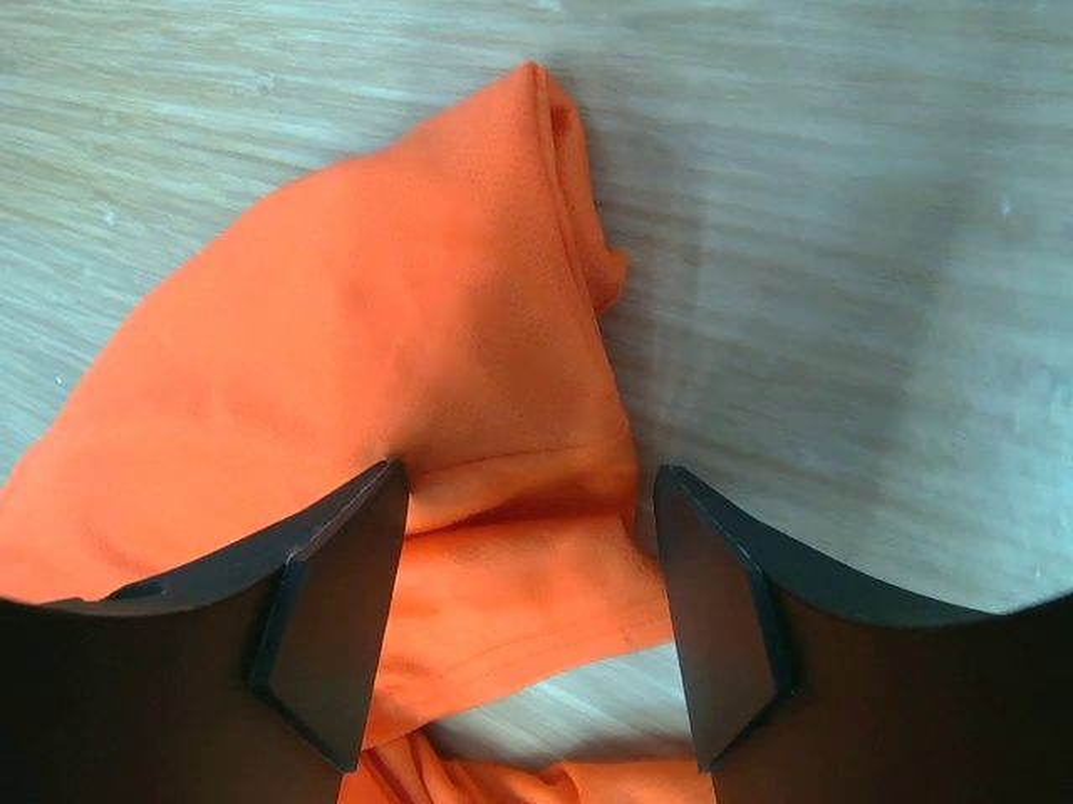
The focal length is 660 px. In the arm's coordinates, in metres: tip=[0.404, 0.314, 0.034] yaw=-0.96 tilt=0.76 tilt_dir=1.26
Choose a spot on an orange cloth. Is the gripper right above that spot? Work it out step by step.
Orange cloth: at (399, 302)
Going straight down, the gripper lands at: (526, 480)
Gap right in the image: about -0.019 m
Gap up in the image: about 0.041 m
Image right, in the arm's axes = (cos(yaw), sin(yaw)) = (cos(-0.96), sin(-0.96)) = (0.574, -0.819)
Image up, in the arm's axes = (-sin(yaw), cos(yaw)) = (0.819, 0.574)
Move = gap right * image right + gap up * image up = -0.019 * (0.574, -0.819) + 0.041 * (0.819, 0.574) = (0.023, 0.039) m
Target = tip + move = (0.404, 0.314) + (0.023, 0.039) = (0.427, 0.353) m
Length of the move = sqrt(0.023^2 + 0.039^2) = 0.045 m
Lined up (within 0.02 m)? 0.045 >= 0.02, so no
